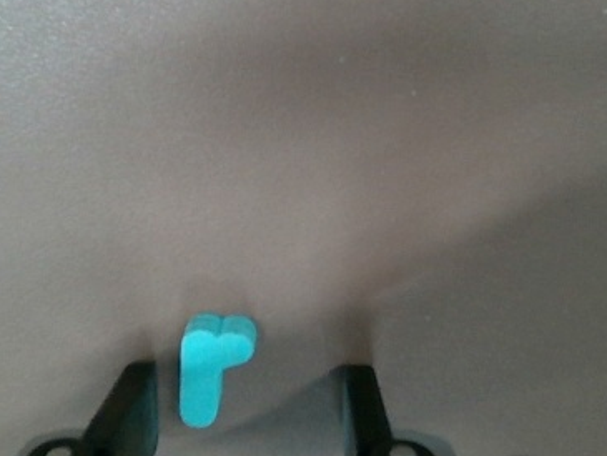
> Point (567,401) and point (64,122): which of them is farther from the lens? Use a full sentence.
Between point (567,401) and point (64,122), the greater distance from the camera belongs to point (567,401).
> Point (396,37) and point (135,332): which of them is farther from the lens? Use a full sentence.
Between point (396,37) and point (135,332), the greater distance from the camera belongs to point (135,332).
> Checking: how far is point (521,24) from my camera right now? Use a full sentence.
The depth of point (521,24) is 131 mm.
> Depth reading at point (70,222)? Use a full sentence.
The image puts point (70,222) at a depth of 145 mm.
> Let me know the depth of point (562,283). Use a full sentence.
Along the camera's viewing axis, point (562,283) is 151 mm out.
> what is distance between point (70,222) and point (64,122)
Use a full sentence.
In the real scene, point (70,222) and point (64,122) are separated by 23 mm, point to point.
